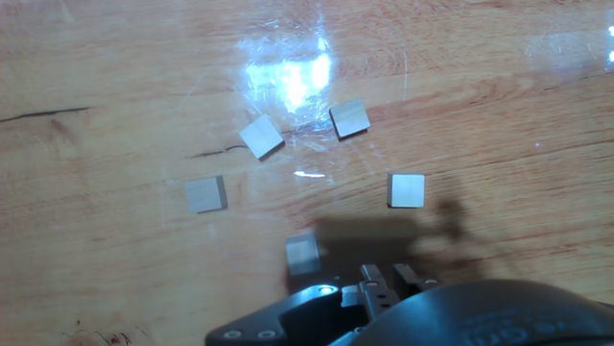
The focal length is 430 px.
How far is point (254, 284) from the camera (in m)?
0.435
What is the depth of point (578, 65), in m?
0.424
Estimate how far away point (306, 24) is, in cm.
41.4
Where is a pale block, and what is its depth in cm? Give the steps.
Position in the image: (406, 183)
Edges: (388, 190), (424, 190)
Span in the image = 424 - 388 = 36 px
Real span ≈ 3.3 cm
Depth = focal length * real span / span in the image = 430 * 3.3 / 36 = 39.4 cm
